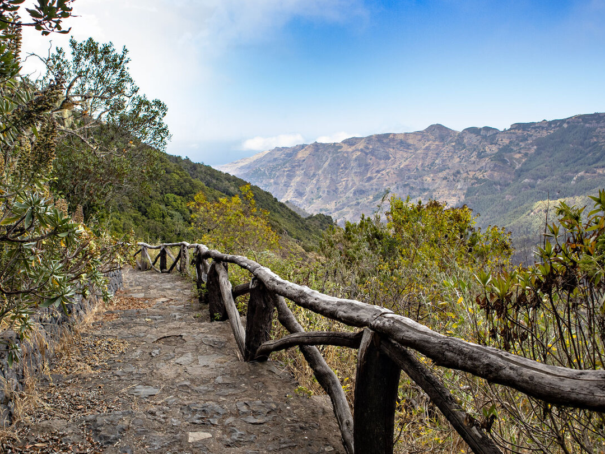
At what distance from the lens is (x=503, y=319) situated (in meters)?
1.91

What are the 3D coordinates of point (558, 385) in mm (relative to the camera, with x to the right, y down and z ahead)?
(841, 524, 1251)

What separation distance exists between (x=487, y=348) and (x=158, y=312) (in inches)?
209

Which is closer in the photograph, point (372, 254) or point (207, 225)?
point (372, 254)

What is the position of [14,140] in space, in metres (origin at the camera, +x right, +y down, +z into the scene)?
(-2.18, -0.65, 2.59)

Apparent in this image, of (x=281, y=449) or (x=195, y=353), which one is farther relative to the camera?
(x=195, y=353)

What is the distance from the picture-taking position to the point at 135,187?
12457 mm

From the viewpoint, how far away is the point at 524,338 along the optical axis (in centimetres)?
188

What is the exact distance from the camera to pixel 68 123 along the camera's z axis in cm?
953

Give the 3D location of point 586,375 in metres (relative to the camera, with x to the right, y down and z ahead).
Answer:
(0.90, 0.47, 1.22)

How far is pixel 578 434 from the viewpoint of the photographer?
2.09m

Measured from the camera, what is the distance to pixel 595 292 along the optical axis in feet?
5.73

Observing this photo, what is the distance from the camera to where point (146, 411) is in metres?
2.80

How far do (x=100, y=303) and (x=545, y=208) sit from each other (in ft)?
19.9

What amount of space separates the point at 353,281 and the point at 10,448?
404 cm

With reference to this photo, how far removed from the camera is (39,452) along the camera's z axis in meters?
2.17

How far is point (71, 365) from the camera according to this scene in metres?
3.42

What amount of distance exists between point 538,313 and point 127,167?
11.5m

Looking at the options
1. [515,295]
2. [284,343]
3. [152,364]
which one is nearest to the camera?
[515,295]

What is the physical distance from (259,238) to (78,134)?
557cm

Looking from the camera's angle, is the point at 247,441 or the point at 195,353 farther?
the point at 195,353

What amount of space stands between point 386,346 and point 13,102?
2852mm

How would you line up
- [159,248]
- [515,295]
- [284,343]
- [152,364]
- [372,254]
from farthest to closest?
[159,248]
[372,254]
[152,364]
[284,343]
[515,295]
